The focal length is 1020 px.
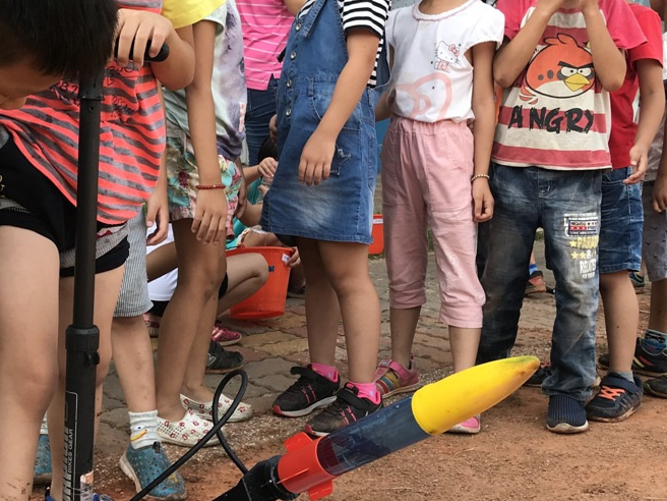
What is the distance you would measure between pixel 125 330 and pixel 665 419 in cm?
203

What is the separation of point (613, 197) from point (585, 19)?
0.70m

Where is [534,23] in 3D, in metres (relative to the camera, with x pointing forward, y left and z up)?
(3.41, -0.66, 0.75)

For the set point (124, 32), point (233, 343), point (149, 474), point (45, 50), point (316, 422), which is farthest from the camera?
point (233, 343)

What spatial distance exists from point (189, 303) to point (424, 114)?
3.62 ft

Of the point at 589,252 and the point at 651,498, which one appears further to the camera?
the point at 589,252

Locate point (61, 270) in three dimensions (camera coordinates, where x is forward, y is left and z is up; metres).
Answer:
(2.06, 0.56, -0.04)

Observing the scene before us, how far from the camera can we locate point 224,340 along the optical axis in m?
4.56

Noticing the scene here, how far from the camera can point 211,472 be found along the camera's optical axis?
2906mm

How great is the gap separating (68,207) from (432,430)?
829mm

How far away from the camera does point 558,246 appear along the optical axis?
359 centimetres

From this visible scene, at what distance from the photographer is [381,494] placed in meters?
2.76

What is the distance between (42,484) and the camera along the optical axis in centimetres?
271

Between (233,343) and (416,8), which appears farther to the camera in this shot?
(233,343)

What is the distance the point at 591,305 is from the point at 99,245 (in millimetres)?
2044

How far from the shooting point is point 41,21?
1.43 meters

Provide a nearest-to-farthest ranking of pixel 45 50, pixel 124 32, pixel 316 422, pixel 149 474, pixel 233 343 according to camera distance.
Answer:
pixel 45 50, pixel 124 32, pixel 149 474, pixel 316 422, pixel 233 343

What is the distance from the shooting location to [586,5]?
11.2 feet

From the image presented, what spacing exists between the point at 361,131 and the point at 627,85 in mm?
1126

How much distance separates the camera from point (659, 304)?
14.4 ft

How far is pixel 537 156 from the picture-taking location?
356 cm

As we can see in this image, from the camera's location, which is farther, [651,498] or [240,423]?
[240,423]

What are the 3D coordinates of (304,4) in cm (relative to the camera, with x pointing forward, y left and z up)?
(361, 10, 87)
